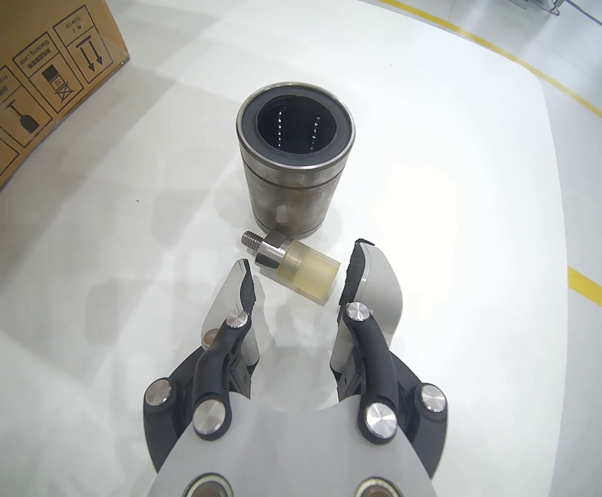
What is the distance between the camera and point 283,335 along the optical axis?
5.42 inches

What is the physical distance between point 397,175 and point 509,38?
96.31 inches

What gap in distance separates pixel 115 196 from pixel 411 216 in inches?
8.40

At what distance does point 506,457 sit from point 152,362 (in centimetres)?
21.5

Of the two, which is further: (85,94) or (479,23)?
(479,23)

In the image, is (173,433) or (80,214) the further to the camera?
(80,214)

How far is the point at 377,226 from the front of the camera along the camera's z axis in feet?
0.543

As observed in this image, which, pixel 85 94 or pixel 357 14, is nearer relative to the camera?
pixel 85 94

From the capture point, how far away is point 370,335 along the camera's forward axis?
0.240 ft

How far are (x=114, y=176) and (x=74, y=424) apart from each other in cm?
15.4

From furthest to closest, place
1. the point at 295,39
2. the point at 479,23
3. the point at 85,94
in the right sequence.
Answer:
1. the point at 479,23
2. the point at 295,39
3. the point at 85,94

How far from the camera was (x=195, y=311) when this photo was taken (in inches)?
5.40

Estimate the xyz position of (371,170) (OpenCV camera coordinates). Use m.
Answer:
(0.058, -0.063, 0.180)

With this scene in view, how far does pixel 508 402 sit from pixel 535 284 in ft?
0.288

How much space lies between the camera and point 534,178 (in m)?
0.198

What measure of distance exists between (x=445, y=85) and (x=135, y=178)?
303mm

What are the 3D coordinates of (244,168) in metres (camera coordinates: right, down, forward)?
(-0.027, -0.040, 0.112)

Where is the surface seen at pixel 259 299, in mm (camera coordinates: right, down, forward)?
(-24, 31, 143)

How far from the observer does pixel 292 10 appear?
0.800 ft

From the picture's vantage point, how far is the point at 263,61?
0.690 ft

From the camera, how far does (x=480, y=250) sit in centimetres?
16.8

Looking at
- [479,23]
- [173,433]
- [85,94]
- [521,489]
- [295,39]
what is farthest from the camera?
[479,23]

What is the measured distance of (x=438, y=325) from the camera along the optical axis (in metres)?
0.147
